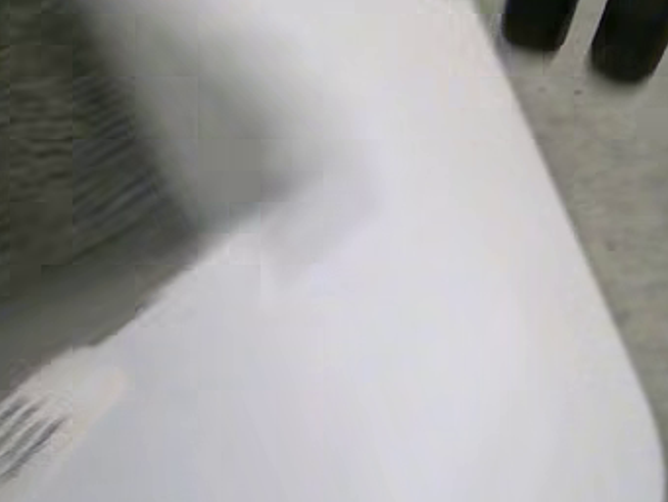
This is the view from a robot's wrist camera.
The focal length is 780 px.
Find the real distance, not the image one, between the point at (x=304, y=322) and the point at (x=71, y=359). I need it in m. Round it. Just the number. 0.08
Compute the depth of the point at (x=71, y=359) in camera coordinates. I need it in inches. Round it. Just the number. 6
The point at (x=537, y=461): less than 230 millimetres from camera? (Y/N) N.
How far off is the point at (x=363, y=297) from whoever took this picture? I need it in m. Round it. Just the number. 0.26
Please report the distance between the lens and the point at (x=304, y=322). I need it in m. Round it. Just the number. 0.22
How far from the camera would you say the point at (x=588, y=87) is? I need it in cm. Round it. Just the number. 51
